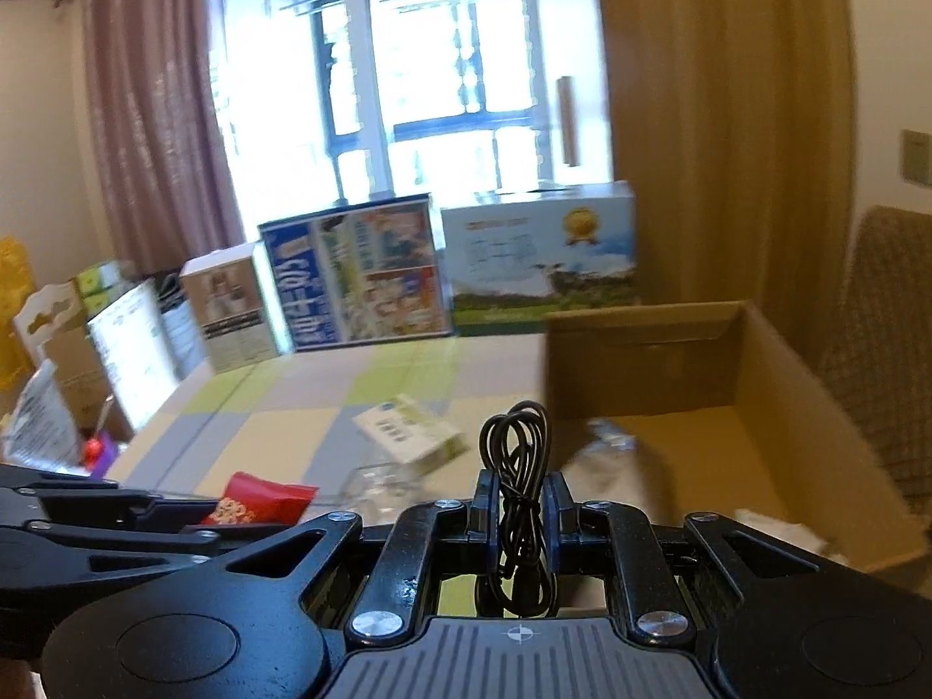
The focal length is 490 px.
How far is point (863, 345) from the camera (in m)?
0.698
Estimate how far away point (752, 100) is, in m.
0.670
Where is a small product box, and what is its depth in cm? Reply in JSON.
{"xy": [222, 281], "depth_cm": 65.8}
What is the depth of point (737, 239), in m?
0.794
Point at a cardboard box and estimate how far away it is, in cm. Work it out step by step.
Position in the image: (533, 255)
Edge pixels: (446, 272), (634, 249)
Span in the image = sqrt((634 - 446)^2 + (272 - 249)^2) = 189 px
True span: about 26.9 cm
Depth = focal length * true span / span in the image = 490 * 26.9 / 189 = 69.7 cm
